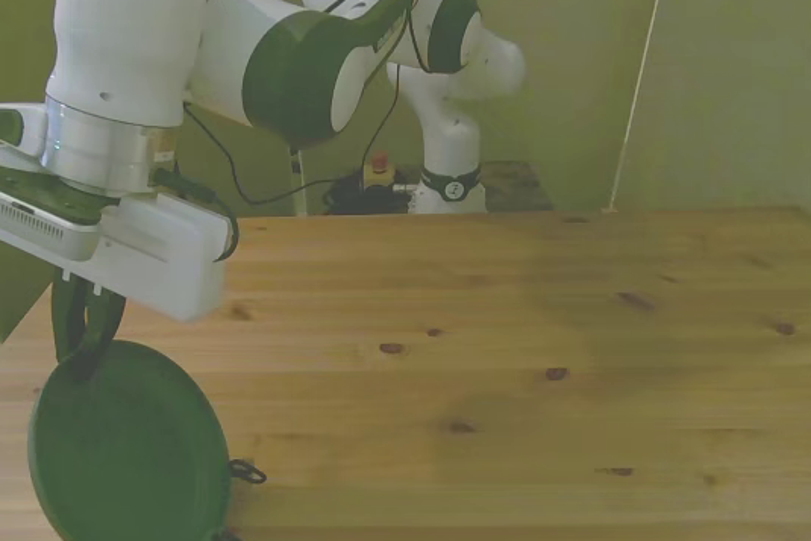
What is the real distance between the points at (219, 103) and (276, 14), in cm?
7.7
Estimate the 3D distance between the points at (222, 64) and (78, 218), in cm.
14.8
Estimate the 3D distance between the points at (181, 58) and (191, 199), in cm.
9.0
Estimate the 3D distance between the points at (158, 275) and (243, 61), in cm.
15.7
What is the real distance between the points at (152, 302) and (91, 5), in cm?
19.1
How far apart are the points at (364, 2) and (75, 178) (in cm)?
27.0
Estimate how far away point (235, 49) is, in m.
0.403
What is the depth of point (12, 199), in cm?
42.6
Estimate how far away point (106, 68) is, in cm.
35.5
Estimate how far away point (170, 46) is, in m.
0.363
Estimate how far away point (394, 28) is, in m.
0.516
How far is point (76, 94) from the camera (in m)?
0.359
